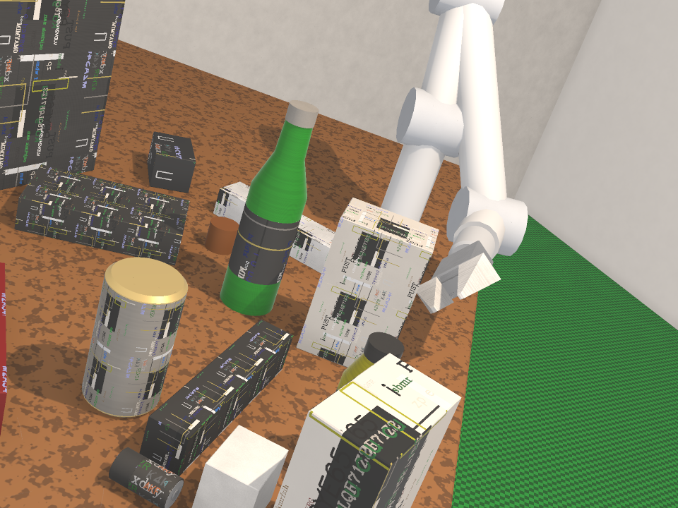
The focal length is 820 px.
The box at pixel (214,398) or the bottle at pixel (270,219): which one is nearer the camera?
The box.
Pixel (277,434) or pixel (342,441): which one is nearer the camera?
Pixel (342,441).
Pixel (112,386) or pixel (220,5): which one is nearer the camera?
Pixel (112,386).
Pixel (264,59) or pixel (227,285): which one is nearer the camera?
Pixel (227,285).
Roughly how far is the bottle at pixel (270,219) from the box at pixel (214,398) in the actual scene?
222 mm.
